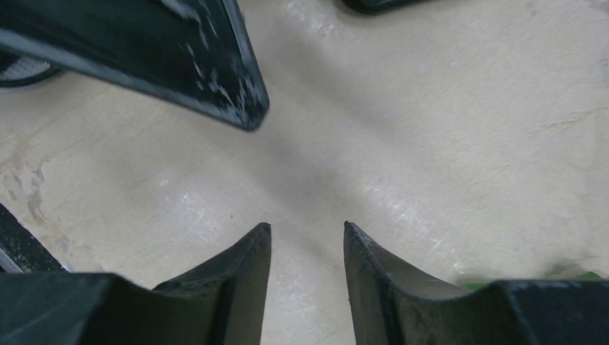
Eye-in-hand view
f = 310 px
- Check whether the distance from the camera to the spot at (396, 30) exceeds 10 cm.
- Yes
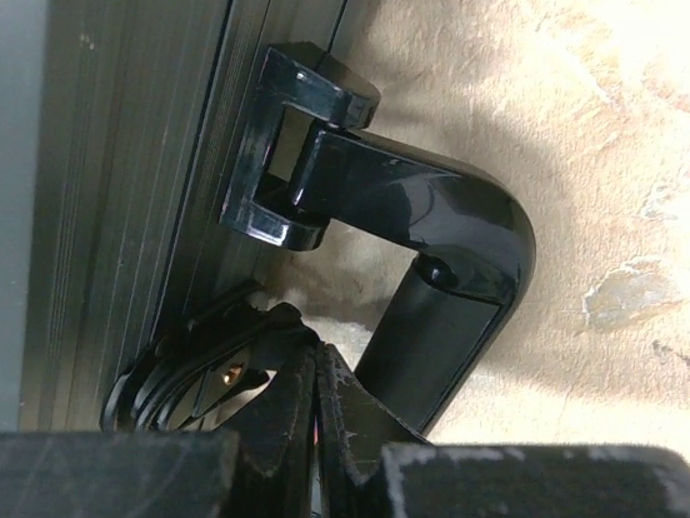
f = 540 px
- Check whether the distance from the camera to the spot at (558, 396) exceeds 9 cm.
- Yes
